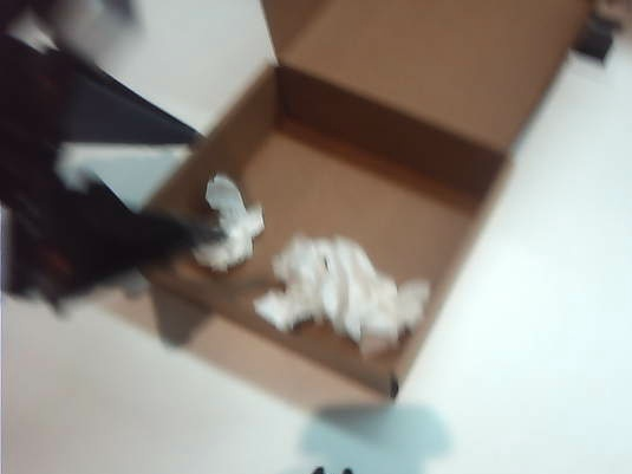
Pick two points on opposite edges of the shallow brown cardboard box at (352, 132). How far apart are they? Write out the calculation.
Physical size ≈ 20.1 cm
Edge pixels: (254, 84), (489, 200)
Apparent size = sqrt((489 - 254)^2 + (200 - 84)^2) = 262 px
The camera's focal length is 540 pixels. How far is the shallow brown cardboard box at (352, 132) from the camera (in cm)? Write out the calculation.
Depth = focal length * physical size / apparent size = 540 * 20.1 / 262 = 41.4 cm
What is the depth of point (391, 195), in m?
0.43
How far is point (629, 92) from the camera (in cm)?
47.5
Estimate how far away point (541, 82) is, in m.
0.40
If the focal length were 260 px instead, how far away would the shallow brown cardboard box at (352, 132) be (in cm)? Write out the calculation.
Depth = focal length * physical size / apparent size = 260 * 20.1 / 262 = 19.9 cm
